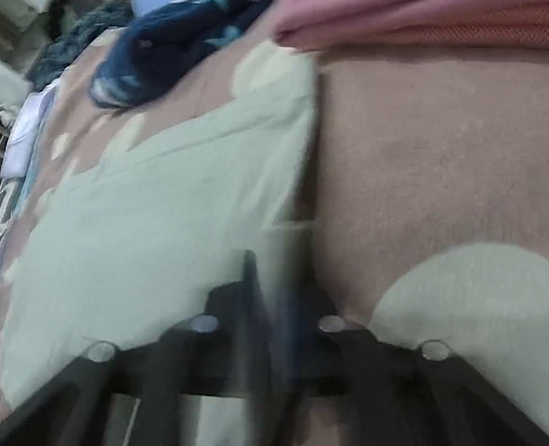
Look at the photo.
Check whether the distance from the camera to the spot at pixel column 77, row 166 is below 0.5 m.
Yes

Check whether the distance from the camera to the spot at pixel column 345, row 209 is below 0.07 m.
No

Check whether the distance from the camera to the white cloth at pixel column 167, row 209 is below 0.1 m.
No

